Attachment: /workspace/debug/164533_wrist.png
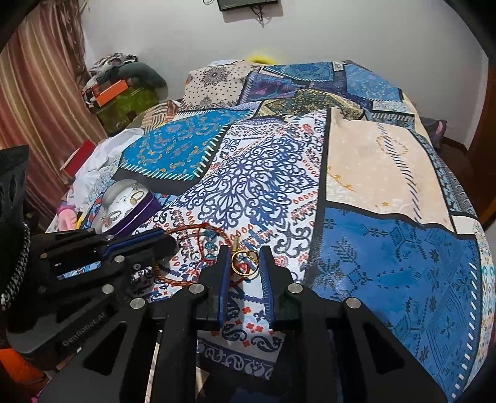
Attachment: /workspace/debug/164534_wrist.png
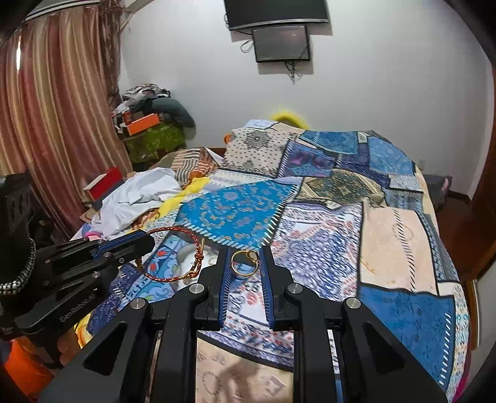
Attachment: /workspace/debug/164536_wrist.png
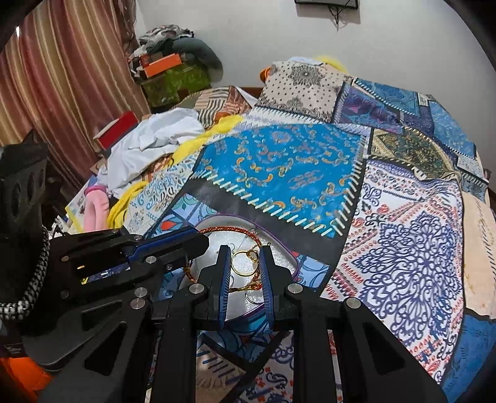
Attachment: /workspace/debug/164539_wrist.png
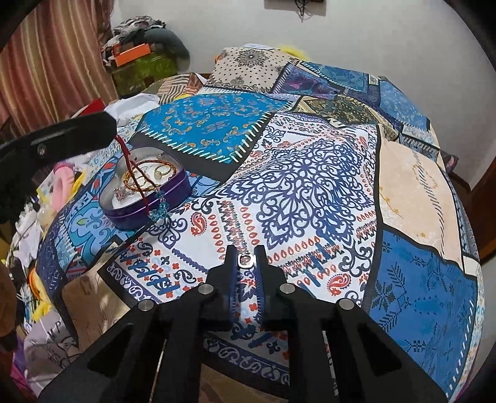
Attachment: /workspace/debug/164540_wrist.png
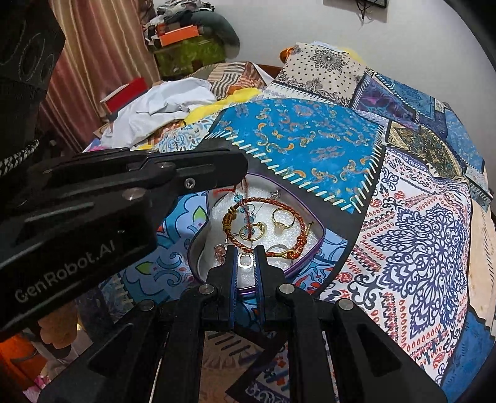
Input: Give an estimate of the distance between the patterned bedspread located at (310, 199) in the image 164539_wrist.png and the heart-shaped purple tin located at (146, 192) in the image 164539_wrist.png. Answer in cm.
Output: 15.3 cm.
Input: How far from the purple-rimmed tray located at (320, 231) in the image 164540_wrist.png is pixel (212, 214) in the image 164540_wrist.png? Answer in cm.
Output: 8.5 cm.
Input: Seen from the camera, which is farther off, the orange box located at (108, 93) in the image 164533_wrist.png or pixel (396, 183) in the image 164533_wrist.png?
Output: The orange box located at (108, 93) in the image 164533_wrist.png.
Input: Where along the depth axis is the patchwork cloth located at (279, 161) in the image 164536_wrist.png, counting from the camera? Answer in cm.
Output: 25.3 cm.
